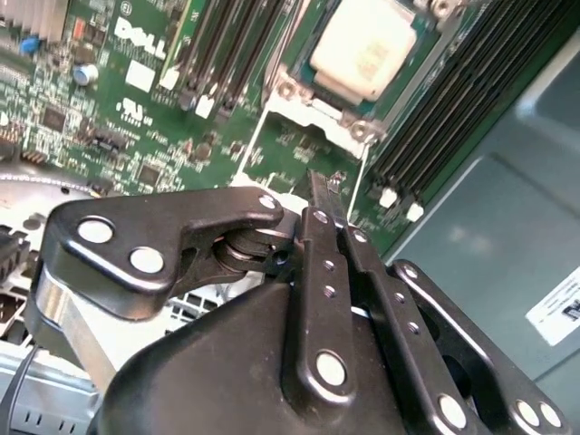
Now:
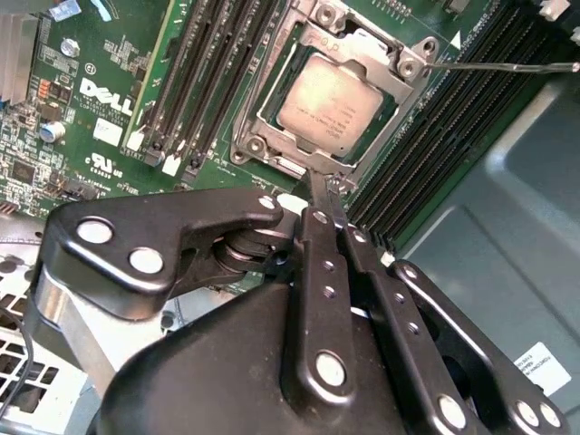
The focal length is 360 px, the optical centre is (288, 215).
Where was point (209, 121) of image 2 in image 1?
[242, 65]
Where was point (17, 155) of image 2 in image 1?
[49, 101]
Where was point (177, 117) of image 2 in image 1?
[210, 59]
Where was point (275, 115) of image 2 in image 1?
[308, 57]
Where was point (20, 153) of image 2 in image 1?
[52, 99]
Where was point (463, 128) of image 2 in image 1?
[494, 72]
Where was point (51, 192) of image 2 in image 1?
[80, 140]
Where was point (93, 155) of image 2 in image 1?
[125, 100]
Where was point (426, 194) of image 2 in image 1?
[455, 144]
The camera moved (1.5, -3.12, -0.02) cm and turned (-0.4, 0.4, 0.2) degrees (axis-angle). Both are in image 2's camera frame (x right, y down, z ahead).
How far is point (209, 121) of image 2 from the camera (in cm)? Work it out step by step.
In image 1: (242, 65)
Lens distortion: small
With the camera's turn undone = (242, 65) rotated by (0.4, -0.4, -0.2) degrees = (239, 62)
Parallax in y = 62 − 121 = -59 px
Pixels from centre = 62 − 215 = -153 px
Depth = (focal length × move down − pixels from centre × move ahead) ÷ parallax = (360 × (-3.12) − (-153) × (-0.02)) ÷ (-59) = (-1123.2 − 3.06) ÷ (-59) = -1126.26 ÷ (-59) = 19.1 cm
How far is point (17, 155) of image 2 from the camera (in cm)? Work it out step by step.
In image 1: (49, 101)
Lens distortion: small
With the camera's turn undone = (49, 101) rotated by (0.4, -0.4, -0.2) degrees = (44, 99)
Parallax in y = 99 − 155 = -56 px
Pixels from centre = 99 − 215 = -116 px
Depth = (focal length × move down − pixels from centre × move ahead) ÷ parallax = (360 × (-3.12) − (-116) × (-0.02)) ÷ (-56) = (-1123.2 − 2.32) ÷ (-56) = -1125.52 ÷ (-56) = 20.1 cm
